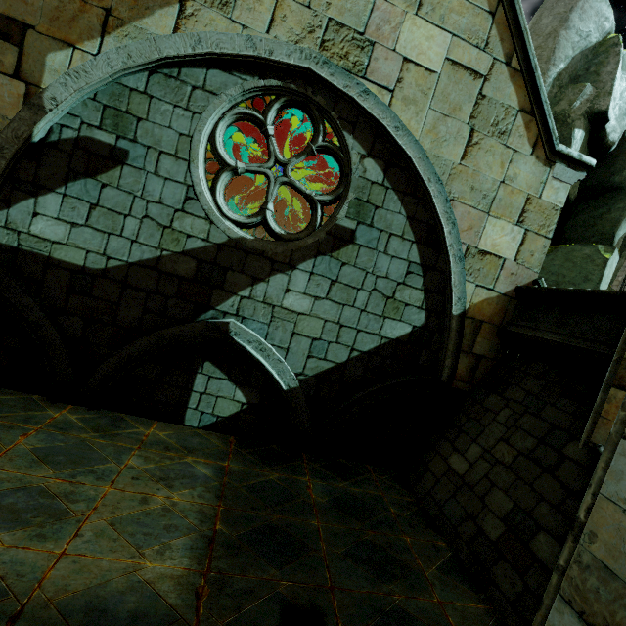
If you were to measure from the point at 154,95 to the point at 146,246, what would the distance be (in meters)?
2.49

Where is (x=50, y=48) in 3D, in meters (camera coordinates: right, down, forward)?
(-4.07, -4.10, 4.86)

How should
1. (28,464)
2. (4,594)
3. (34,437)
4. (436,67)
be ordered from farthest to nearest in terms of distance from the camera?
(436,67)
(34,437)
(28,464)
(4,594)

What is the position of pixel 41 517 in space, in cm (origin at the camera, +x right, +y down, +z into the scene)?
(-291, 220, 335)

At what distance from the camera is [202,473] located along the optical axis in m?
4.77

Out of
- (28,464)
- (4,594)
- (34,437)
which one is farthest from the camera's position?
(34,437)

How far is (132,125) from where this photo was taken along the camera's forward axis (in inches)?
205

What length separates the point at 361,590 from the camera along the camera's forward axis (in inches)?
144

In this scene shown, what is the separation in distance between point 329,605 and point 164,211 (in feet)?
19.7

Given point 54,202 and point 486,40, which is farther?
point 486,40

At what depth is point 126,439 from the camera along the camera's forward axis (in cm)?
501

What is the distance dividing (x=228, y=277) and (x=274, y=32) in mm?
4201

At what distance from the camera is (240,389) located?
19.5 feet

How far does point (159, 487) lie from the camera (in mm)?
4254

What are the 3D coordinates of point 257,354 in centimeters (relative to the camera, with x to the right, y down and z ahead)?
(-103, 78, 585)

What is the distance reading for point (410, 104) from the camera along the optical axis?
5.77 metres

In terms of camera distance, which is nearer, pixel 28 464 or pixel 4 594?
pixel 4 594

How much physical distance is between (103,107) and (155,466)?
576cm

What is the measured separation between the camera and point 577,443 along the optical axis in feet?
14.8

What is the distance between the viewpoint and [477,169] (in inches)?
241

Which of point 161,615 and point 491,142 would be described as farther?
point 491,142

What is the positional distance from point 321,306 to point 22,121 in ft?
18.6

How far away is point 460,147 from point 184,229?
541cm
